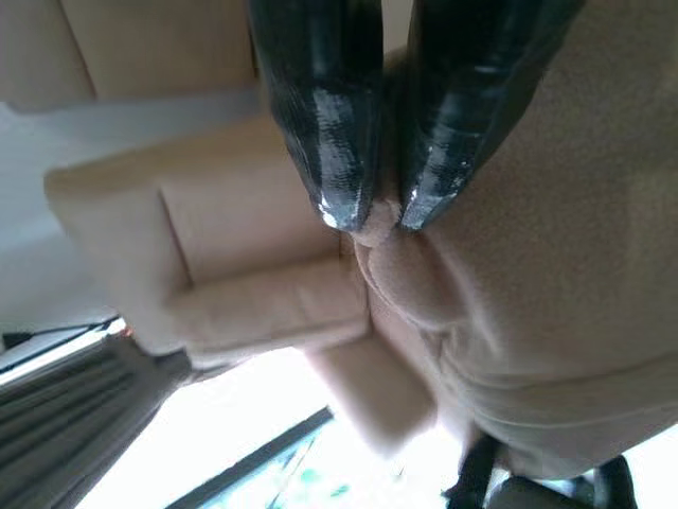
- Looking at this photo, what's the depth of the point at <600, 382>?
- 0.137 m.
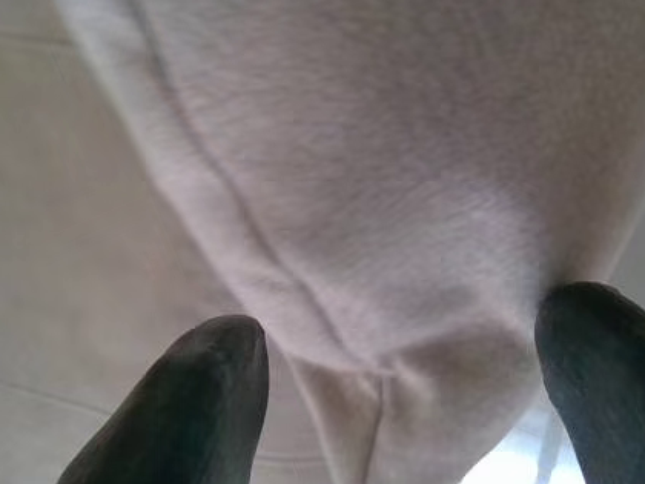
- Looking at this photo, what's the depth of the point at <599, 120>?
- 0.086 m.
